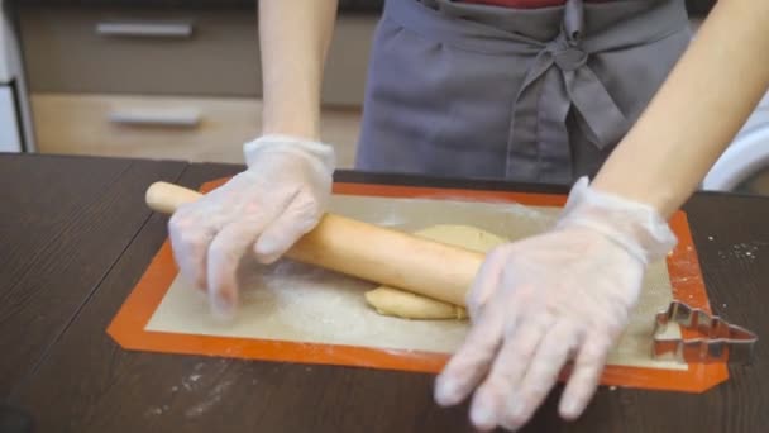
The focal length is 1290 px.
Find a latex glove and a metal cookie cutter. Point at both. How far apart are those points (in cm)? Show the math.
Latex glove: at (252, 214), depth ≈ 88.9 cm
Metal cookie cutter: at (706, 337), depth ≈ 85.8 cm
Offset in the image plane ≈ 31.7 cm
Depth offset = 88.9 - 85.8 = 3.1 cm
Distance = √(offset in the image plane² + depth offset²) = √(31.7² + 3.1²) = 31.9 cm
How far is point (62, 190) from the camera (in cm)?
104.7
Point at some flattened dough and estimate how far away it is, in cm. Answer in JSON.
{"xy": [424, 303], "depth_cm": 88.4}
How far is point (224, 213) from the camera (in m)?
0.888
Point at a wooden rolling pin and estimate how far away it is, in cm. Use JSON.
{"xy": [366, 251], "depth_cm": 90.0}
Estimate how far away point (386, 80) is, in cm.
115.0
